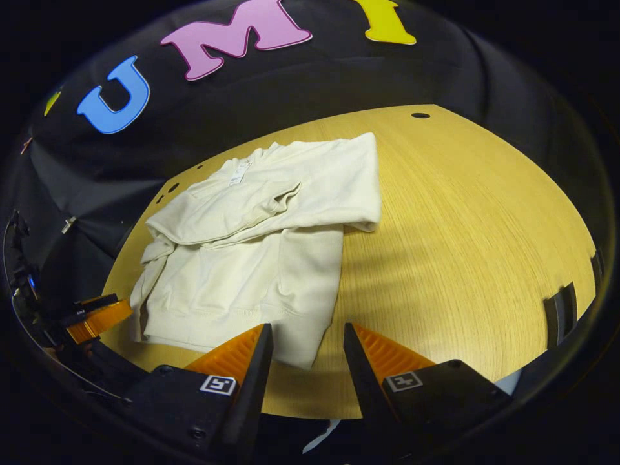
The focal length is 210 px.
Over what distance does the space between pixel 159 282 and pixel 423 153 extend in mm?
561

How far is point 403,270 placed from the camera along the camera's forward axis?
19.3 cm

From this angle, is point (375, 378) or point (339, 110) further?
point (339, 110)

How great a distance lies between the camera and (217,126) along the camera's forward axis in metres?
0.557

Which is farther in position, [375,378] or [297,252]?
[297,252]

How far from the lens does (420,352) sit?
0.129 metres

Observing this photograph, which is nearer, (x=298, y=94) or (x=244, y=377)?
(x=244, y=377)

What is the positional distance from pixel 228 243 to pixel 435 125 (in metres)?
0.560

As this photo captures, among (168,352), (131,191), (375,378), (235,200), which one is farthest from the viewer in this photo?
(131,191)

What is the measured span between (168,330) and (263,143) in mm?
622

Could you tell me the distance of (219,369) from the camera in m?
0.081

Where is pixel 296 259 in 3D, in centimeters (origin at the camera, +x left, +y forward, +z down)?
(1.5, 22.0, 3.3)

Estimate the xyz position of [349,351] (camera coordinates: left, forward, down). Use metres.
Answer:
(-0.028, 0.116, 0.089)

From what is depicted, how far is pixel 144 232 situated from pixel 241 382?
0.615 metres

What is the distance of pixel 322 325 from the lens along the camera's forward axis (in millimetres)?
168

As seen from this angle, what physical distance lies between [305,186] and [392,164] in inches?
6.25

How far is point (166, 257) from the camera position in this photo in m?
0.346

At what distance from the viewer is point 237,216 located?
0.327 m

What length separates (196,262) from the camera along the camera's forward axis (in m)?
0.301

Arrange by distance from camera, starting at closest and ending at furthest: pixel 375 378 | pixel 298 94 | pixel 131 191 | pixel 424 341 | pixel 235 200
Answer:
pixel 375 378 < pixel 424 341 < pixel 235 200 < pixel 298 94 < pixel 131 191

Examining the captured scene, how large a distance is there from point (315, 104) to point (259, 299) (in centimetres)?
64.1

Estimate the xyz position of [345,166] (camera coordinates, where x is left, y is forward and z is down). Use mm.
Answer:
(-58, 315, -121)

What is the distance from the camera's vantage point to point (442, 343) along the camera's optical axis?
12.8 cm
